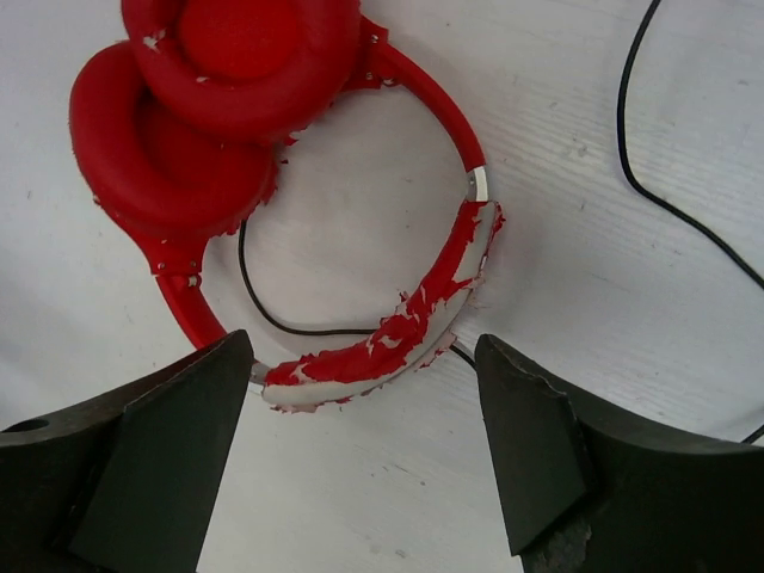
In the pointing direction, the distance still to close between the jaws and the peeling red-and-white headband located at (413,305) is 4 cm.
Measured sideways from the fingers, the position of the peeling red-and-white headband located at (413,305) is 2 cm to the right.
